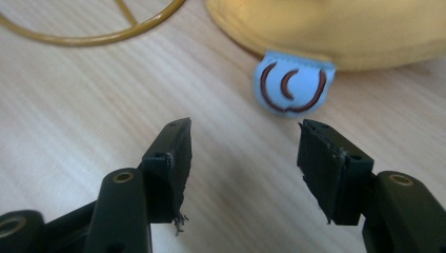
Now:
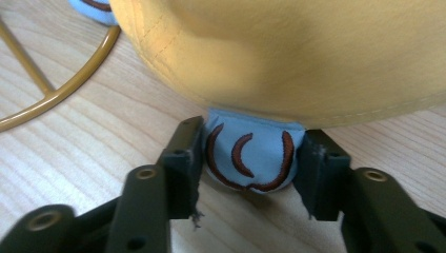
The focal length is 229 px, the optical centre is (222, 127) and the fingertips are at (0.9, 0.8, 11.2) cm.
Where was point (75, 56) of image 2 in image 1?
[153, 2]
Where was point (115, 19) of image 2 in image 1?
out of view
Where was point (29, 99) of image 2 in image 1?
[118, 27]
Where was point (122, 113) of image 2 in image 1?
[188, 49]
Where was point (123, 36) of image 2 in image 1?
out of view
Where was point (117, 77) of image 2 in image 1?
[185, 23]
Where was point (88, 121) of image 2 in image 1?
[164, 51]
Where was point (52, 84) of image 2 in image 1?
[136, 19]
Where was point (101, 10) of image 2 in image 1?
out of view
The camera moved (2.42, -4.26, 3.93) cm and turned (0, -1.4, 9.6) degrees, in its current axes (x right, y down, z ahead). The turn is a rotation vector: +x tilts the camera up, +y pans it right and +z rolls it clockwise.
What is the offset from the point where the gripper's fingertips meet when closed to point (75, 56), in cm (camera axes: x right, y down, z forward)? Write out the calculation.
Same point in image 1: (153, 2)
Lens distortion: small
Corrected for the turn = (153, 2) rotated by (0, 1.4, -9.6) degrees = (139, 16)
Disparity in x = 139 − 75 = 64 px
Pixels from centre = 139 − 222 = -83 px
Depth = (focal length × move right − pixels from centre × move ahead) ÷ disparity = (229 × 2.42 − (-83) × 3.93) ÷ 64 = (554.18 − (-326.19)) ÷ 64 = 880.37 ÷ 64 = 13.8 cm
Right of the camera = (x − centre x) × depth ÷ focal length = (75 − 222) × 13.8 ÷ 229 = -8.9 cm
Down from the camera = (y − centre y) × depth ÷ focal length = (56 − 127) × 13.8 ÷ 229 = -4.3 cm
Offset = (right, down, depth) − fingertips = (-8.9, -4.3, 13.8) − (0.9, 0.8, 11.2) = (-9.8, -5.1, 2.6) cm
If I closed now, would that point be between the fingertips? no
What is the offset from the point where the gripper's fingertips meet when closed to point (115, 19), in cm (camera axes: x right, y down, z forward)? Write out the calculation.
Same point in image 1: out of view, so can't triangulate
Estimated depth ≈ 13.0 cm
Right of the camera = (x − centre x) × depth ÷ focal length = (115 − 222) × 13.0 ÷ 229 = -6.1 cm
Down from the camera = (y − centre y) × depth ÷ focal length = (19 − 127) × 13.0 ÷ 229 = -6.1 cm
Offset = (right, down, depth) − fingertips = (-6.1, -6.1, 13.0) − (0.9, 0.8, 11.2) = (-7.0, -6.9, 1.8) cm
If I closed now, would that point be between the fingertips? no
